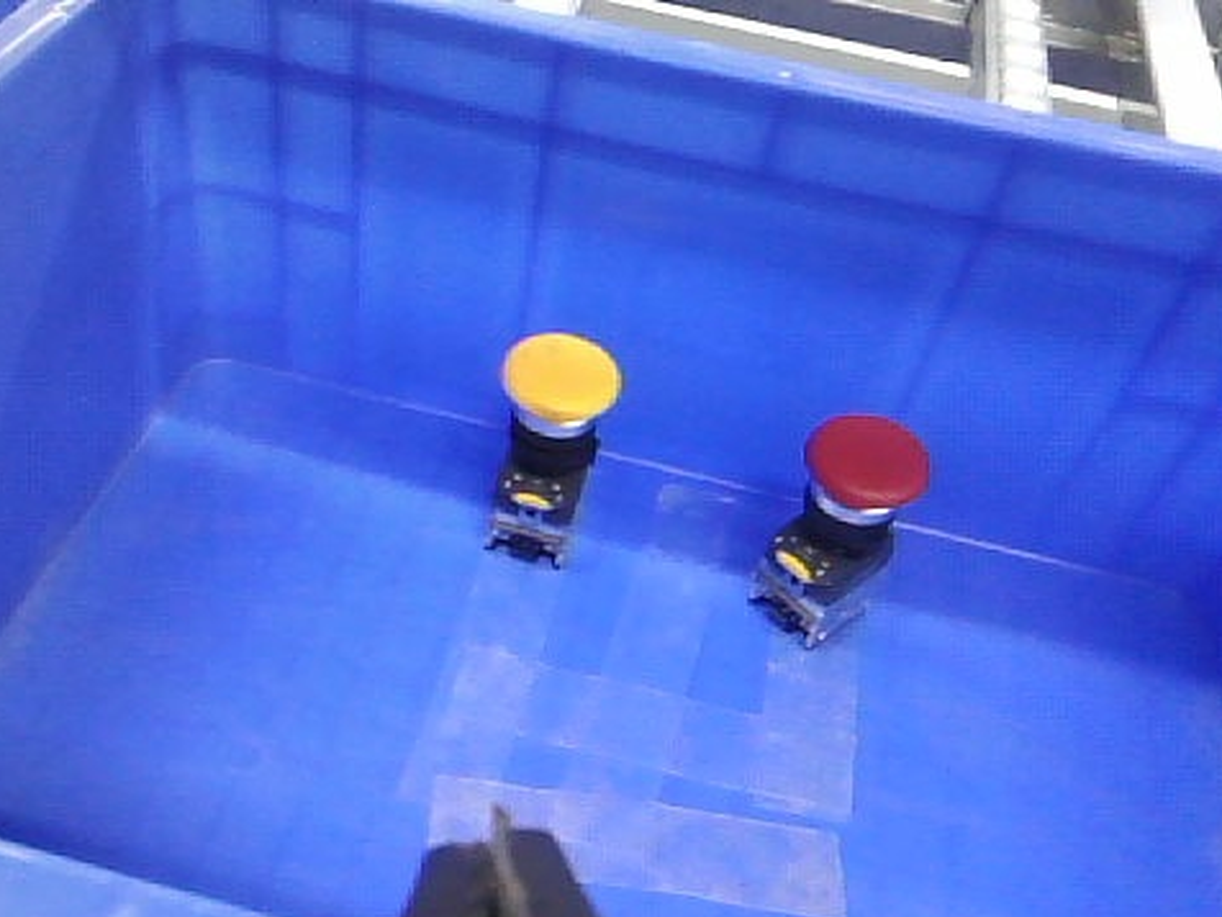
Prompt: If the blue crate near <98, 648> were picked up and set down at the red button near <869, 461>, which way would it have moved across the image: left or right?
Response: Right

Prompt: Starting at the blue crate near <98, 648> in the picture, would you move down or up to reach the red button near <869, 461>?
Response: Up

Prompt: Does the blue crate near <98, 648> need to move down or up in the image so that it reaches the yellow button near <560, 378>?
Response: Up

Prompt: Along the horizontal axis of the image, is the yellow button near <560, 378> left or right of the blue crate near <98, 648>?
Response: Right

